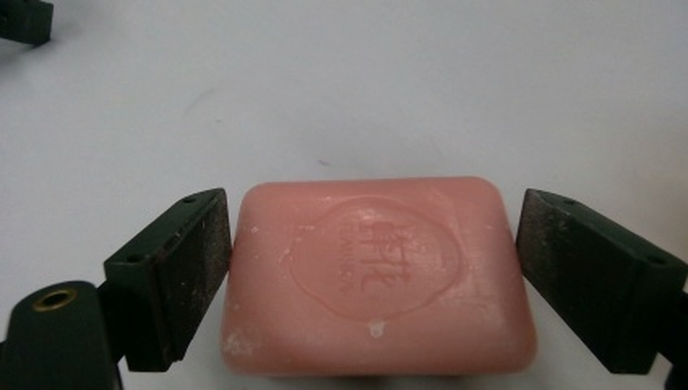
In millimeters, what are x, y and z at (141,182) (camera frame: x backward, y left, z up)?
(-142, 81, 5)

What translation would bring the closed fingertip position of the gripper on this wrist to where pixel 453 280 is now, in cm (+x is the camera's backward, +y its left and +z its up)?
(2.6, -1.8, -1.4)

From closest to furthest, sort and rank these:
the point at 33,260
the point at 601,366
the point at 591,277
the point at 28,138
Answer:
the point at 591,277, the point at 601,366, the point at 33,260, the point at 28,138

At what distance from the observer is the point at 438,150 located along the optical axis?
143 millimetres

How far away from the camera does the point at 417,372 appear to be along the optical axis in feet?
0.27

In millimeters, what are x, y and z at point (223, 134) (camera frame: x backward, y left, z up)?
(-153, 52, 26)

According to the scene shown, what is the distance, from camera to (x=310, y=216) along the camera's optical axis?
96 millimetres

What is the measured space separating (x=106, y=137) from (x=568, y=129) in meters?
0.20

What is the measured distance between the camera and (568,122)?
147 mm

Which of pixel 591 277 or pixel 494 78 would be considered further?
pixel 494 78

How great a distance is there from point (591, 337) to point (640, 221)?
78 mm

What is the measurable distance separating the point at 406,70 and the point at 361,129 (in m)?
0.04

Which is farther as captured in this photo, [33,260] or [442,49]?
[442,49]

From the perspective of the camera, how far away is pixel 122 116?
162 mm

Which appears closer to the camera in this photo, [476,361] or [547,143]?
[476,361]

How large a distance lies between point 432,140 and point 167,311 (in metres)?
0.12

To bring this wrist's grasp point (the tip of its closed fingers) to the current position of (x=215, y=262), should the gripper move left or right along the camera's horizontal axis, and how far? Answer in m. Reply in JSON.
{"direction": "left", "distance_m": 0.039}

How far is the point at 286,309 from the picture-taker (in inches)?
3.31

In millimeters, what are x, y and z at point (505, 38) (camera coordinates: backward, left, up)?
(-176, -81, 79)

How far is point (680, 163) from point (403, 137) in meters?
0.11

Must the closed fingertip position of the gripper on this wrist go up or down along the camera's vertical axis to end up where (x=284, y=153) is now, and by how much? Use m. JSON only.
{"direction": "up", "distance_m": 0.023}

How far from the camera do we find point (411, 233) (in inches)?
3.65

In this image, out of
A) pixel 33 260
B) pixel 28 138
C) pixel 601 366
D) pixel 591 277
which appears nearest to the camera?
pixel 591 277

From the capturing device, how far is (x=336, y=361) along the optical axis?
8.1 centimetres

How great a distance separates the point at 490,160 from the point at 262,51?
0.407 ft

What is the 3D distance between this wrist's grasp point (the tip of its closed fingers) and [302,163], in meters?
0.04

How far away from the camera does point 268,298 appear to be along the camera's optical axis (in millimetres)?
86
